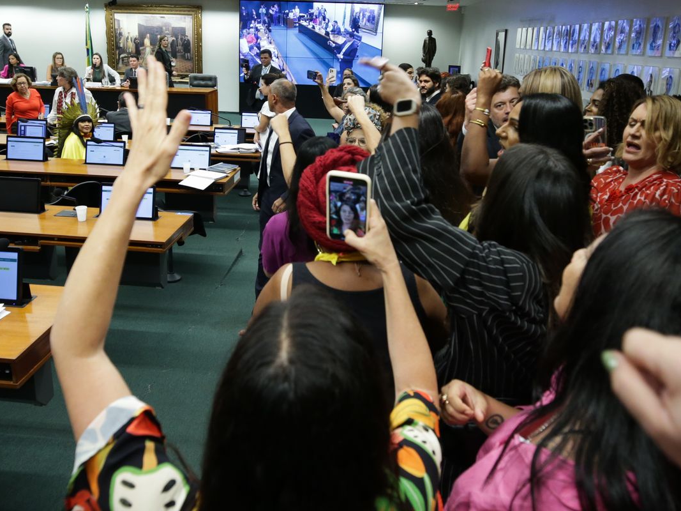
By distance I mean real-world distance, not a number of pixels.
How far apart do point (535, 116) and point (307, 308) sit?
1.80m

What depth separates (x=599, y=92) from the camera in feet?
15.7

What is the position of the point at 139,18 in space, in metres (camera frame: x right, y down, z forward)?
(-4.94, -5.85, 14.81)

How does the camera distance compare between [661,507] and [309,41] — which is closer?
[661,507]

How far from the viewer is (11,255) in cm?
296

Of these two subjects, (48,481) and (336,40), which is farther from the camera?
(336,40)

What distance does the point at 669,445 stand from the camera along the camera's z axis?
432 mm

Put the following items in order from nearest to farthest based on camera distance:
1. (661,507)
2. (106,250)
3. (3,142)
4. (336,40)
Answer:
(661,507), (106,250), (3,142), (336,40)

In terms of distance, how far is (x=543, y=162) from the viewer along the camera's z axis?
141 cm

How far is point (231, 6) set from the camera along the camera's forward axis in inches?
589

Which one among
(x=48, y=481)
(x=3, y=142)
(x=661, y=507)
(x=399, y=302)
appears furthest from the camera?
(x=3, y=142)

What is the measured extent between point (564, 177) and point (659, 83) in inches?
188

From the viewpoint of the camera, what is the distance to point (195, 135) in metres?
7.69

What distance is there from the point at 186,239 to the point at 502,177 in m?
5.22

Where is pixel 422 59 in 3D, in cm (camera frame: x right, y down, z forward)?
(203, -482, 1434)

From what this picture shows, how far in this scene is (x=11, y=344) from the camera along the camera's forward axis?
8.63ft

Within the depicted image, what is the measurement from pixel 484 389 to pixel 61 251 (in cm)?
535

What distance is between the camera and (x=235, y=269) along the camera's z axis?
5533 millimetres

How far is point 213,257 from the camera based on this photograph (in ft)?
19.0

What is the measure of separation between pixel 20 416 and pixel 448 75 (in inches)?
299

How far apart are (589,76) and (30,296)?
22.4 ft

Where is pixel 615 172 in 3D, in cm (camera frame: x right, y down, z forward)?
(130, -39, 270)

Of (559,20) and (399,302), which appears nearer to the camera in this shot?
(399,302)
